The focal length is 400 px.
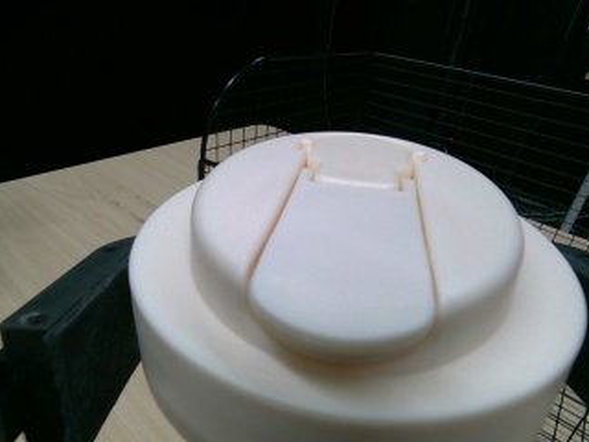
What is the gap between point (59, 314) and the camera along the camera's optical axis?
62 millimetres

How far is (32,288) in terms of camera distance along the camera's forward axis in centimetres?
29.8

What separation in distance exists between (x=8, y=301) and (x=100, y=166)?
0.800ft

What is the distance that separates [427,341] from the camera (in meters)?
0.054

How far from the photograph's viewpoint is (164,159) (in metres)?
0.531

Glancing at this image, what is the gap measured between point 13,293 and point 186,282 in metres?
0.295

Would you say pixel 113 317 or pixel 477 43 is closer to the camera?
pixel 113 317

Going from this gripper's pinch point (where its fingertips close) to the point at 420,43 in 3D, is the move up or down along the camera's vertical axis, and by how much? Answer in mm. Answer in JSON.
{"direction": "up", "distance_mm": 675}

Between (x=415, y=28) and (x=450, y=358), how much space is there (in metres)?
1.667

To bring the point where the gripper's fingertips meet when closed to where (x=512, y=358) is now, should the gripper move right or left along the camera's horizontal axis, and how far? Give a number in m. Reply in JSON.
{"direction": "right", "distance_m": 0.022}

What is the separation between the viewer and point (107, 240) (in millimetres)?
361

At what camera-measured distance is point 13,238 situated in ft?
1.149

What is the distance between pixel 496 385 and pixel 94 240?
36.8 centimetres

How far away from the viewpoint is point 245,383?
2.07 inches

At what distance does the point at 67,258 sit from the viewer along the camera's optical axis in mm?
332

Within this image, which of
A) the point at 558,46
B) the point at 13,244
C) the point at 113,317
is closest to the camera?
the point at 113,317

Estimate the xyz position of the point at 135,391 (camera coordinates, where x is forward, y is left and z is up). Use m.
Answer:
(0.233, 0.093, -0.099)

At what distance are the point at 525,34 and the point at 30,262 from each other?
1665mm

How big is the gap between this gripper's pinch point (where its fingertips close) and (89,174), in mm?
444

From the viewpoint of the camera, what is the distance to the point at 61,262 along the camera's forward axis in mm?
328

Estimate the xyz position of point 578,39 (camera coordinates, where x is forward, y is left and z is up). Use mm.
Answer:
(1420, -1025, 654)

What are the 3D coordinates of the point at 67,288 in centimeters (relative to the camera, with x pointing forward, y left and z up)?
(6.9, 3.9, -1.2)

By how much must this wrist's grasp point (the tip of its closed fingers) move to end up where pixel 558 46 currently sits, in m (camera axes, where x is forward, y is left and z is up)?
(1.231, -0.890, 0.599)

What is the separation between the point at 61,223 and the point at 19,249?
1.83 inches

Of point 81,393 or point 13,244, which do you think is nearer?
point 81,393

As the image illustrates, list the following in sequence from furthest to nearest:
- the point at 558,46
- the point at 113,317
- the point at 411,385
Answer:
the point at 558,46
the point at 113,317
the point at 411,385

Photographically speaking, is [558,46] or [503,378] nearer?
[503,378]
